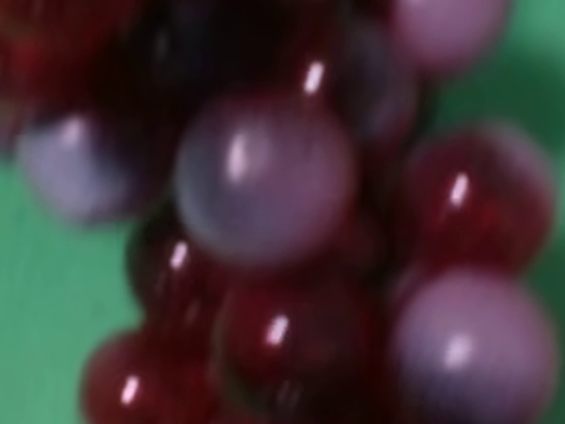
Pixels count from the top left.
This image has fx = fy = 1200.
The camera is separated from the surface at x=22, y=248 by 185 millimeters.
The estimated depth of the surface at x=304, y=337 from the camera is 125 millimeters.
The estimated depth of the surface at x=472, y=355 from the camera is 126 millimeters.
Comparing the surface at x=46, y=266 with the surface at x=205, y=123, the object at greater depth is the surface at x=46, y=266.
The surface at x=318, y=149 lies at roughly 120 millimeters from the camera.
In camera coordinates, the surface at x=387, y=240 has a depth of 136 millimeters.
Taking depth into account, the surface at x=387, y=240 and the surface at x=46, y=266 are 69 millimeters apart.
